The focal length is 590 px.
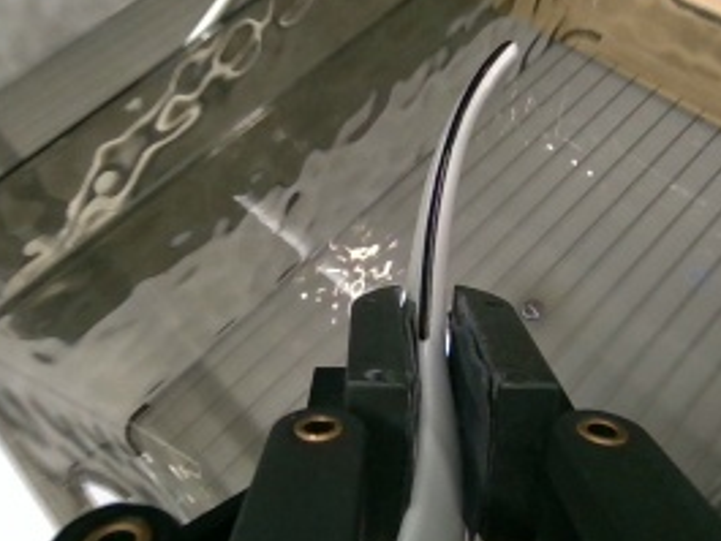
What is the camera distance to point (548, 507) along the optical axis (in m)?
0.067

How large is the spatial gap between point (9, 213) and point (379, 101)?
145 mm

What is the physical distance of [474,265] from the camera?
21.4 centimetres

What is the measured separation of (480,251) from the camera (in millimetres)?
216

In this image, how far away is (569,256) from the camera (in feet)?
0.692

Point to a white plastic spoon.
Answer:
(444, 221)

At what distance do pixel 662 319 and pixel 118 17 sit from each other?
0.291 metres

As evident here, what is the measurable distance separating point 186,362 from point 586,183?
0.163m

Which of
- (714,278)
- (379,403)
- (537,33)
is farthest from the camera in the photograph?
(537,33)

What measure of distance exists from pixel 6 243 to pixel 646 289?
20.2 centimetres

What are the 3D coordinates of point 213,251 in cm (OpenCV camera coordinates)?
(-5.5, -0.7, 22.5)

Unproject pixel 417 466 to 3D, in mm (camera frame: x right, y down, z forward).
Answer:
(8, 27, 79)

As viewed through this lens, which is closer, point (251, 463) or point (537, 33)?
point (251, 463)

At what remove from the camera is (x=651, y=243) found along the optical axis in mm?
210

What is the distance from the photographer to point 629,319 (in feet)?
0.648

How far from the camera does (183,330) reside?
21.7 centimetres

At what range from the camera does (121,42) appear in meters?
0.298

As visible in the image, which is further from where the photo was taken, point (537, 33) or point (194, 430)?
point (537, 33)
